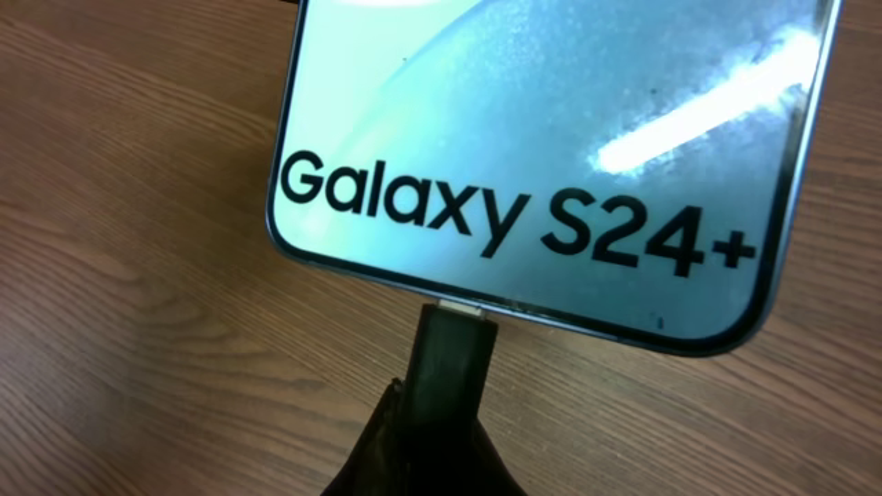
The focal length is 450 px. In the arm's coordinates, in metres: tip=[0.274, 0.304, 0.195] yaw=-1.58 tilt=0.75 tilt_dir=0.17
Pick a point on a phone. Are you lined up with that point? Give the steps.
Phone: at (543, 149)
Where the gripper would land if lowered vertically: (492, 396)
Error right in the picture: about 0.022 m
Error up in the picture: about 0.035 m
Picture right, in the arm's axes = (cos(yaw), sin(yaw)) = (cos(-1.58), sin(-1.58)) = (-0.009, -1.000)
Picture up, in the arm's axes = (-sin(yaw), cos(yaw)) = (1.000, -0.009)
Move = error right * picture right + error up * picture up = 0.022 * (-0.009, -1.000) + 0.035 * (1.000, -0.009) = (0.035, -0.022) m
Target = tip + move = (0.274, 0.304) + (0.035, -0.022) = (0.309, 0.282) m
Length of the move = sqrt(0.035^2 + (-0.022)^2) = 0.041 m
Lined up (within 0.02 m)? 0.041 >= 0.02, so no
